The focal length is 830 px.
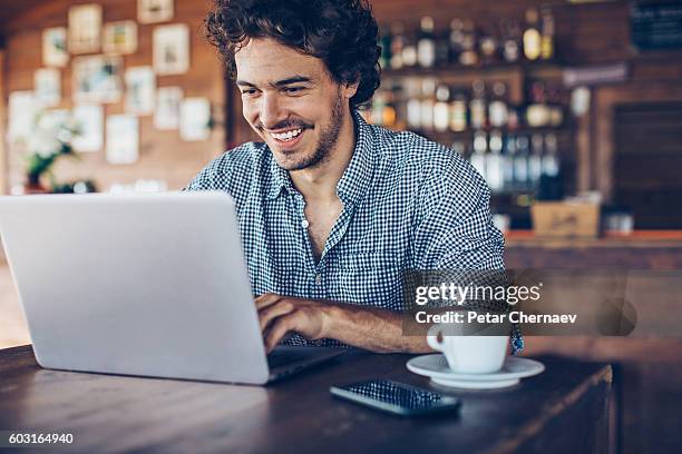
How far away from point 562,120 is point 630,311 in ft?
8.00

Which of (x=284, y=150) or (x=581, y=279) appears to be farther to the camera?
(x=581, y=279)

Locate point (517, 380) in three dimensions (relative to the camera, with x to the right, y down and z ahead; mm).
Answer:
(246, 214, 1153)

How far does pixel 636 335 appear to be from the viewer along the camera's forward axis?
320cm

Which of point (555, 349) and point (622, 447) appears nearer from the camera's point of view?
point (622, 447)

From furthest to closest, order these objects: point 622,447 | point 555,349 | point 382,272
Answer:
1. point 555,349
2. point 622,447
3. point 382,272

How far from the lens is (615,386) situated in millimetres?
2727

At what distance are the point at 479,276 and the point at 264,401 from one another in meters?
0.70

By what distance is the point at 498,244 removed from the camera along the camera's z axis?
5.78 ft

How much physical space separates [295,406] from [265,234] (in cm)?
85

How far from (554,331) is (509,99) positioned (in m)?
2.65

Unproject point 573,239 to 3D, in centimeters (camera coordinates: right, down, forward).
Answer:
(103, 6, 368)

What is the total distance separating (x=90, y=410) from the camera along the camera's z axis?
1.05 m

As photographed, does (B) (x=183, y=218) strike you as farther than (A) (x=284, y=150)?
No

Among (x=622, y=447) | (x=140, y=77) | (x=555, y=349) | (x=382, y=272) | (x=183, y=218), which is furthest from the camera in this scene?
(x=140, y=77)

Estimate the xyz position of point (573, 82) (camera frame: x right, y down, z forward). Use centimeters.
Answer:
(154, -96, 550)

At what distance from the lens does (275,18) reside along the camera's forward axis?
5.90ft

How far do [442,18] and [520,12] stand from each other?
55 cm

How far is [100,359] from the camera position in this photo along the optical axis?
1251 millimetres

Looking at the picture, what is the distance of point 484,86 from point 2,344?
135 inches

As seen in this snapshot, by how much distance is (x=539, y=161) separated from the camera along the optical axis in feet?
17.9

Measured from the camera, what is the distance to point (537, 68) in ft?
18.0

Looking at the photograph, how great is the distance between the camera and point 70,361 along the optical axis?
4.22 ft
